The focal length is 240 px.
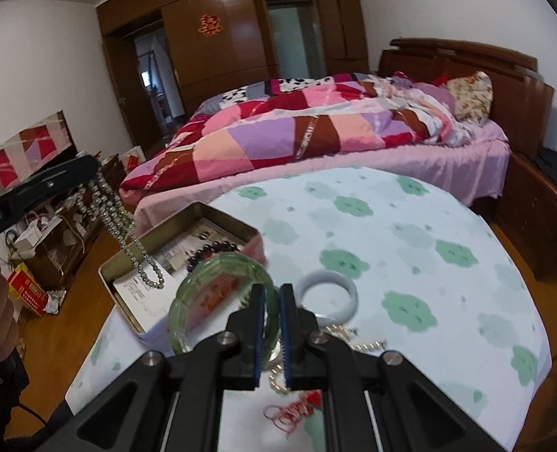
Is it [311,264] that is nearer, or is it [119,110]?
[311,264]

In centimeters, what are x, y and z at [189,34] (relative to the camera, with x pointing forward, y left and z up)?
(220.0, 111.3, 248.3)

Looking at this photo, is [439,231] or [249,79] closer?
[439,231]

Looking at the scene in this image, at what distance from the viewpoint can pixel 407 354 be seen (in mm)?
190

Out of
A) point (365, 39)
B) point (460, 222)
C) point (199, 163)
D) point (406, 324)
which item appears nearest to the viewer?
point (406, 324)

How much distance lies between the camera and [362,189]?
0.407 metres

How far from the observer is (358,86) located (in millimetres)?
1176

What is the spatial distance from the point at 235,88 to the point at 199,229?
3.070 meters

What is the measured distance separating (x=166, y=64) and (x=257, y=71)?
84.96 inches

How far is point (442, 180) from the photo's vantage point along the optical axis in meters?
0.861

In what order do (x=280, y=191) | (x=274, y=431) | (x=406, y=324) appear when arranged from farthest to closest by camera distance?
(x=280, y=191)
(x=406, y=324)
(x=274, y=431)

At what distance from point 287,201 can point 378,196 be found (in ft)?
0.524

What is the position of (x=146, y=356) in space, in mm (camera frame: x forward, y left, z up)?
(61, 43, -43)

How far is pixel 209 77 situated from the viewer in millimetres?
2639

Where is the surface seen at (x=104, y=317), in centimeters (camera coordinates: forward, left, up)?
(96.2, 92.3, -48.7)

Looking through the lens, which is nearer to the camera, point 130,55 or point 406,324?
point 406,324

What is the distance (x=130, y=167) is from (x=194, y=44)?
181.0 cm

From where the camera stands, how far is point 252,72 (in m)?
2.698

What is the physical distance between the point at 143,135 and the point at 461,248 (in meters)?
3.916

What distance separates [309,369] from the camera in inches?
2.63

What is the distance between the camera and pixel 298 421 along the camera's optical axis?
160mm

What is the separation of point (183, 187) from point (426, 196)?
2.610ft

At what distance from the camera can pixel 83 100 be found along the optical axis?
1714mm
